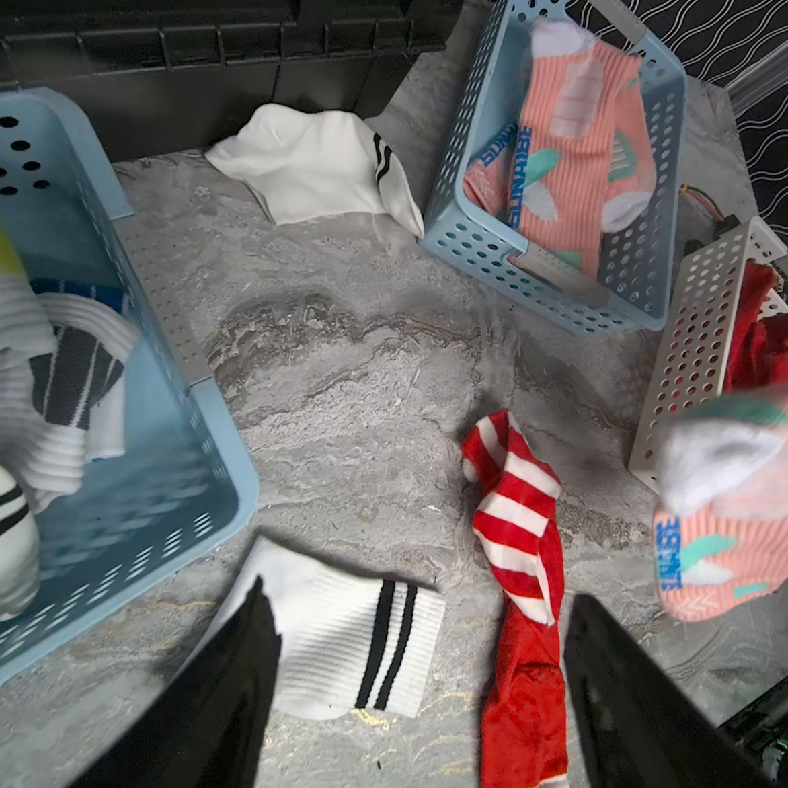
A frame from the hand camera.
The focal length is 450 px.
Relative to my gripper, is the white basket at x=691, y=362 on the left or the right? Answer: Right, that's it.
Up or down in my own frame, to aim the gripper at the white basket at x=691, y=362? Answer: For pointing at the white basket at x=691, y=362, the required vertical shift in the gripper's own frame is down.
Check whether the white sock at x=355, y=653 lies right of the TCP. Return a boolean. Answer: false
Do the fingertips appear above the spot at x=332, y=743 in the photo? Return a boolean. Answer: True.
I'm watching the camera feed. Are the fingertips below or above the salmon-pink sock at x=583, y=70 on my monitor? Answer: In the photo, the fingertips are below the salmon-pink sock at x=583, y=70.
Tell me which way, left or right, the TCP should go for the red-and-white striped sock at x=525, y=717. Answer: Should be right.
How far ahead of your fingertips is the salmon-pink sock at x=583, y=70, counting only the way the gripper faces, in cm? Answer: The salmon-pink sock at x=583, y=70: 37.2 centimetres.
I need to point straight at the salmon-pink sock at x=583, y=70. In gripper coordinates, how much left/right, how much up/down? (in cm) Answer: Go 13.2 centimetres to the right and 12.5 centimetres up.
